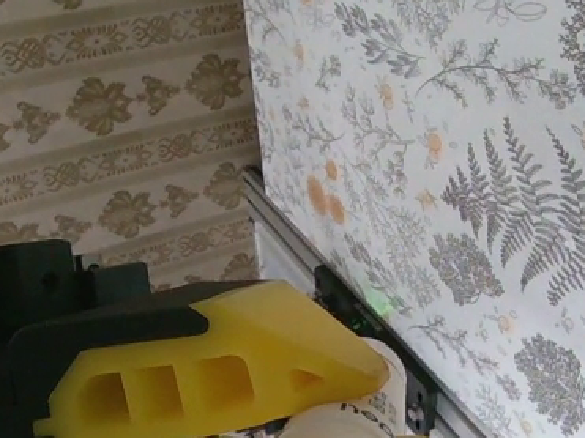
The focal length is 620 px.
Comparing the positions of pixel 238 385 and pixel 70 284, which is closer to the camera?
pixel 238 385

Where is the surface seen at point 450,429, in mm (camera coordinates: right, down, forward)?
(128, 170, 490)

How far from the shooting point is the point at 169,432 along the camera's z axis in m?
0.119

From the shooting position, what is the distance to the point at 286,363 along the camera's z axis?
117 mm

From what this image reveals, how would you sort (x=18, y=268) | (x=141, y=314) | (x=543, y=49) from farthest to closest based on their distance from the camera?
(x=543, y=49)
(x=18, y=268)
(x=141, y=314)

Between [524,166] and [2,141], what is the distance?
556 mm

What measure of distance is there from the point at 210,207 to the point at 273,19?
30.8 centimetres

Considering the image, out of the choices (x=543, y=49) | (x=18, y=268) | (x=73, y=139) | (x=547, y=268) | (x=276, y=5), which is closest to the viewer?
(x=18, y=268)

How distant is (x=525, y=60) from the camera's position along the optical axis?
301mm

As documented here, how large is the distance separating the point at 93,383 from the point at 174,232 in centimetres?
69.7

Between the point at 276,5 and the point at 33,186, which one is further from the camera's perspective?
the point at 33,186

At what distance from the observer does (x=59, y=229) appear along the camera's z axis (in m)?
0.739

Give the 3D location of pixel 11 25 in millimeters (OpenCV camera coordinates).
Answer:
(-280, -192, 621)

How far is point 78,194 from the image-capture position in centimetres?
73.0

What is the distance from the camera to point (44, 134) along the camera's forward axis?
0.682 meters

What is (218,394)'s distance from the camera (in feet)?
0.391

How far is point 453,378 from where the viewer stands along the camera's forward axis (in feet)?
1.510

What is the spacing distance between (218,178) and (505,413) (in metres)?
0.495

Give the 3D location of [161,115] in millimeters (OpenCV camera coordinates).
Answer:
(-153, -121, 730)

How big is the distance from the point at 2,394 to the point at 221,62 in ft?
2.132

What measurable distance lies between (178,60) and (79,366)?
633mm

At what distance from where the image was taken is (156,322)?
117 millimetres

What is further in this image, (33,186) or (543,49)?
(33,186)
